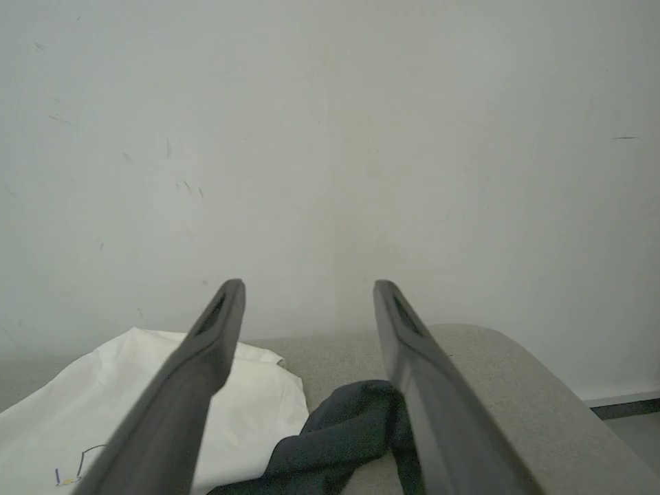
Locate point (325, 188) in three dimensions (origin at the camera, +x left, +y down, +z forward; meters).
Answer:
(0.008, -0.088, 0.511)

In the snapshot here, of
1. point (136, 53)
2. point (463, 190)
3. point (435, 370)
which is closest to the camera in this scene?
point (435, 370)

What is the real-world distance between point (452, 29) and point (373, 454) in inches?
19.20

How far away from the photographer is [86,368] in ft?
1.20

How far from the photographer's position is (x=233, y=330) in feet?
0.32

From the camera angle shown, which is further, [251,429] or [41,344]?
[41,344]

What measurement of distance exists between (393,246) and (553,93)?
0.30 m

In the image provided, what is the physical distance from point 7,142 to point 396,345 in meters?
0.64

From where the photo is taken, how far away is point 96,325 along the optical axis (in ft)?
1.89

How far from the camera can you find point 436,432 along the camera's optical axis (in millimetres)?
66

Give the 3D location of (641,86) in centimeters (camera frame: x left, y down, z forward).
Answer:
(-43.3, -22.4, 47.4)

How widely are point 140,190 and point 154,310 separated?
0.21 m

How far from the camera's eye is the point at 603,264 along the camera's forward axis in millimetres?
583

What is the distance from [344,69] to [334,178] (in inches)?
5.73

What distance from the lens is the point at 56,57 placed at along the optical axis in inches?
16.48

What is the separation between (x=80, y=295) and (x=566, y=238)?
0.82 m

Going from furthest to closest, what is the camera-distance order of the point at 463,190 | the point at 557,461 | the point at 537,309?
the point at 537,309 > the point at 463,190 > the point at 557,461

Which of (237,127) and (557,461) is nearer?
(557,461)

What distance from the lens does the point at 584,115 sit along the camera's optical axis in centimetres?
48.7

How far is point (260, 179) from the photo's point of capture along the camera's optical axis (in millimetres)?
500

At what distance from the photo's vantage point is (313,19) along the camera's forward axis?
0.42 meters

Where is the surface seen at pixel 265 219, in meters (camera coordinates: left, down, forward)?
(0.103, -0.043, 0.525)

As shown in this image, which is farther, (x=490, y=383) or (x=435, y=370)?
(x=490, y=383)
